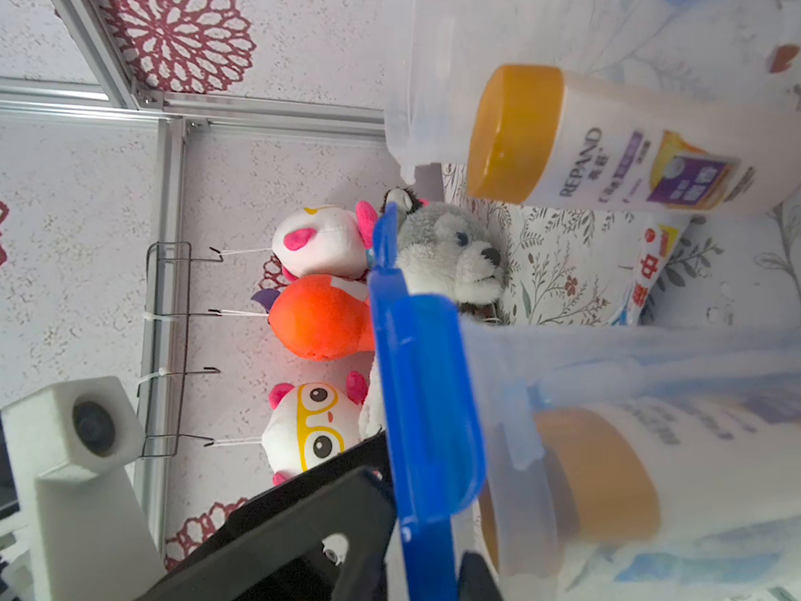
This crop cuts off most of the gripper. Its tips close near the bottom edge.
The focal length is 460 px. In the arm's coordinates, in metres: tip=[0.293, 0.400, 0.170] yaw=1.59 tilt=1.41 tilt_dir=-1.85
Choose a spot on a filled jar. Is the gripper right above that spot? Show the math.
Filled jar: pixel (731, 459)
Spot straight below the gripper: (778, 540)
Error right in the image ≈ -0.003 m
Error up in the image ≈ 0.018 m
Image right, in the arm's axes = (cos(yaw), sin(yaw)) = (cos(1.59), sin(1.59)) = (-0.019, 1.000)
Image up, in the arm's axes = (-sin(yaw), cos(yaw)) = (-1.000, -0.019)
Move = error right × image right + error up × image up = -0.003 × (-0.019, 1.000) + 0.018 × (-1.000, -0.019) = (-0.018, -0.003) m
New position = tip + move = (0.293, 0.400) + (-0.018, -0.003) = (0.275, 0.397) m
Distance to move = √((-0.018)² + (-0.003)²) = 0.018 m
Lined up (within 0.02 m)? 0.018 < 0.02, so yes
